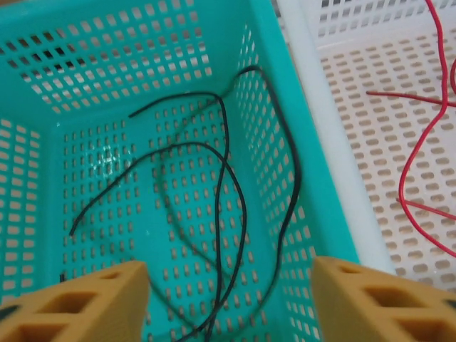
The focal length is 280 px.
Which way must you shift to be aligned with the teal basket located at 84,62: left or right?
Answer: Left
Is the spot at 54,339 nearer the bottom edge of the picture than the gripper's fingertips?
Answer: Yes
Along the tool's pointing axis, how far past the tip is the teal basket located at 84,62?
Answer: 20 centimeters
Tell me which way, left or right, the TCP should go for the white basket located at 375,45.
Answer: Right
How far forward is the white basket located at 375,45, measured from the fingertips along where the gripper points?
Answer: 23 centimeters
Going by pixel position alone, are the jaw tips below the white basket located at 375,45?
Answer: Yes
